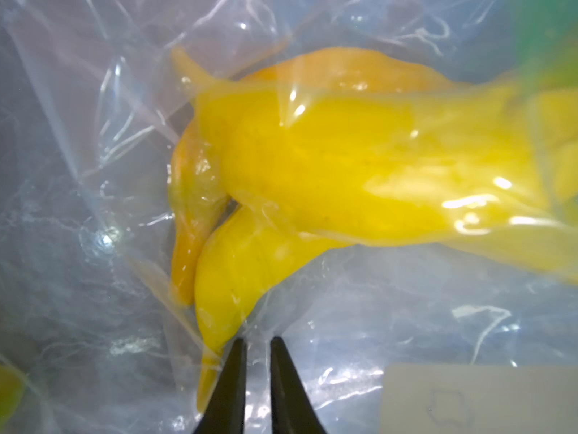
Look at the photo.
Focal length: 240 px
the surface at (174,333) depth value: 100 millimeters
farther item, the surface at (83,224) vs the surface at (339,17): the surface at (339,17)
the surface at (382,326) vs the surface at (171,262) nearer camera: the surface at (171,262)
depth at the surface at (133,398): 96 millimeters
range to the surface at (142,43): 98 millimeters
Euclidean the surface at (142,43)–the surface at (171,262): 91 millimeters
